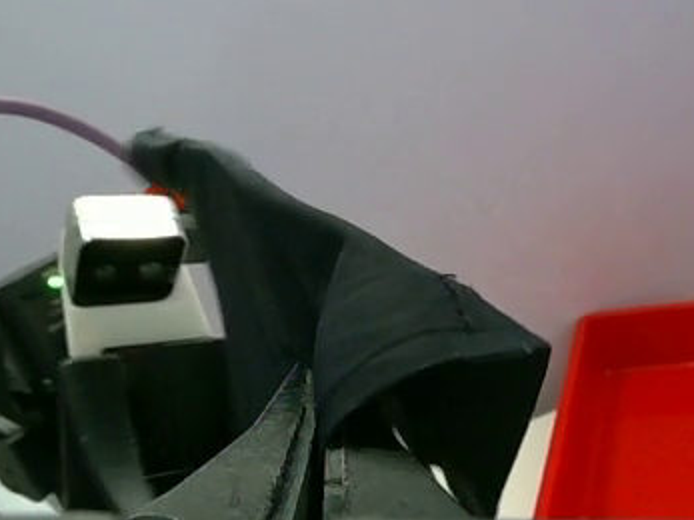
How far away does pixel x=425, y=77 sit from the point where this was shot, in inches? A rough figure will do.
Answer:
Depth: 33 in.
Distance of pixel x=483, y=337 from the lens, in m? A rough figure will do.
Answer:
Estimated at 0.12 m.
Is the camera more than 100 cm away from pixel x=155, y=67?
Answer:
No.
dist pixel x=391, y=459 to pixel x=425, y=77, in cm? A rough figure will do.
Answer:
The distance is about 77 cm.
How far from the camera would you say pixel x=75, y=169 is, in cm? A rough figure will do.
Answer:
Its depth is about 78 cm.
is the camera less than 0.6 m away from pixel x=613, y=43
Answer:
No.
